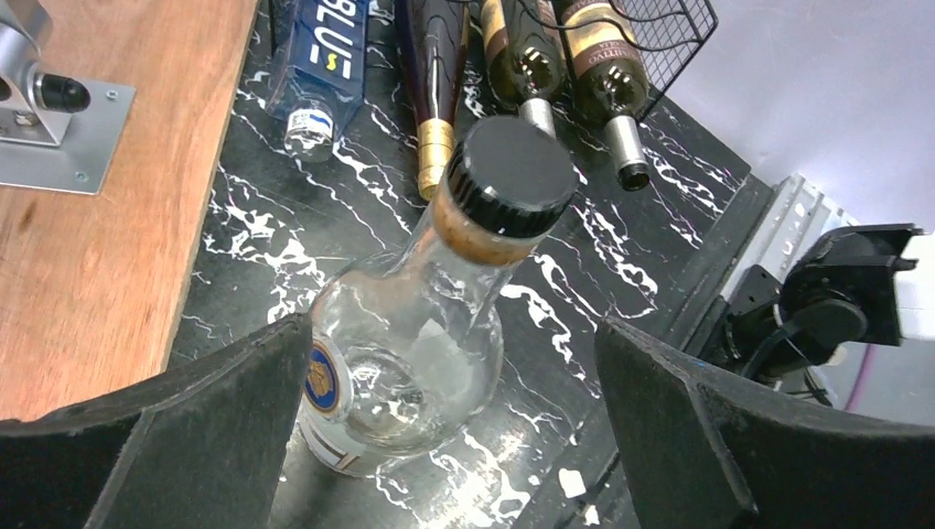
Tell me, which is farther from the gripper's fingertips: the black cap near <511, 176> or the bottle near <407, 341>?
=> The black cap
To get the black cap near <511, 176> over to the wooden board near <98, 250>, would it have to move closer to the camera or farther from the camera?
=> Farther
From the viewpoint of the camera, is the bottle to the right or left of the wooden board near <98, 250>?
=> Right
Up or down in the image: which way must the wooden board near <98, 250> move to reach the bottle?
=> Down
